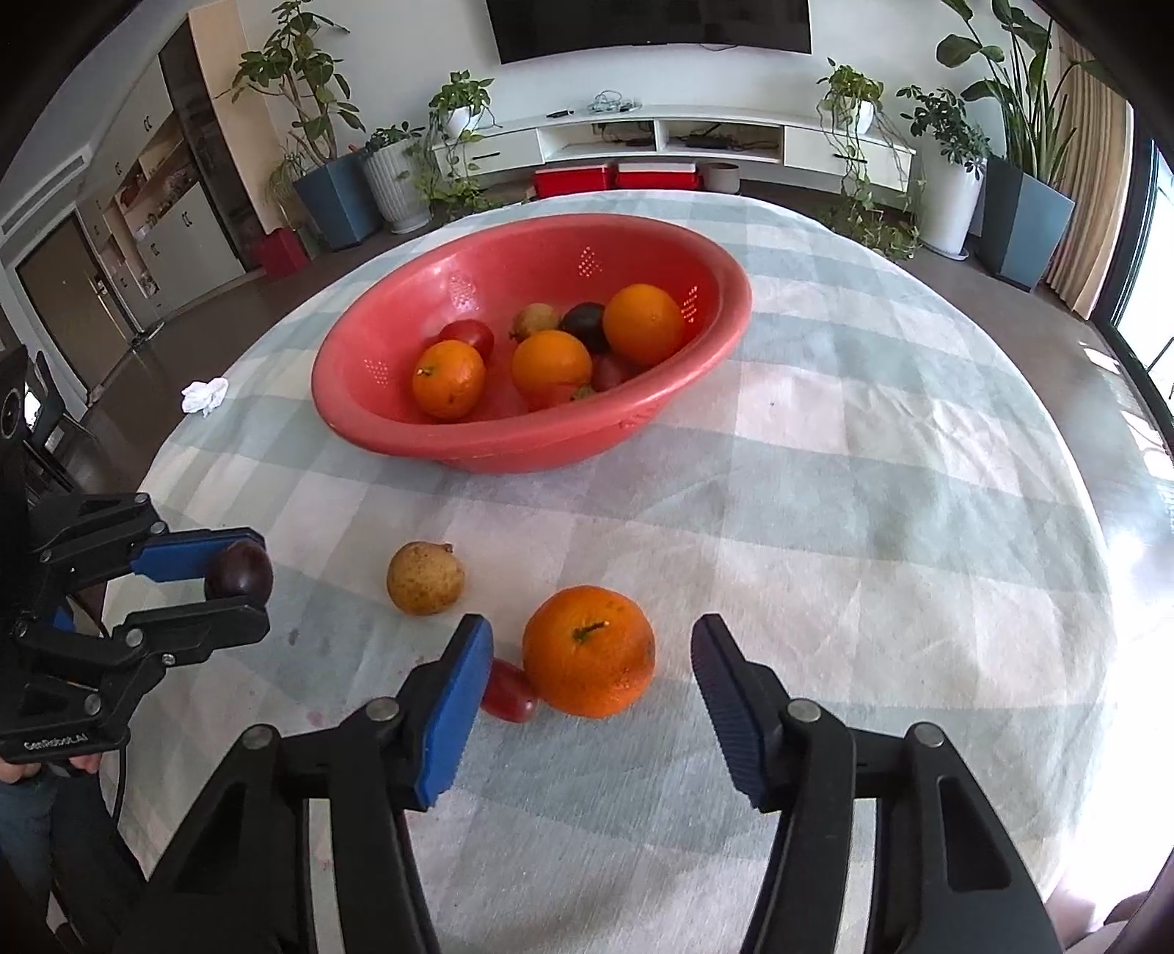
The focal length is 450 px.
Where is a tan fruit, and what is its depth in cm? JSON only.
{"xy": [425, 577], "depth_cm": 14.4}
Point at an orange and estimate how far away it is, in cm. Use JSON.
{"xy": [588, 643], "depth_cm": 11.6}
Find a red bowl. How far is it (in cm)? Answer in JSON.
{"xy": [556, 260], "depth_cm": 23.9}
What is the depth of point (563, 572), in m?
0.16
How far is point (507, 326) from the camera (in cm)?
24.6
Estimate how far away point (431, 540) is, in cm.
17.7
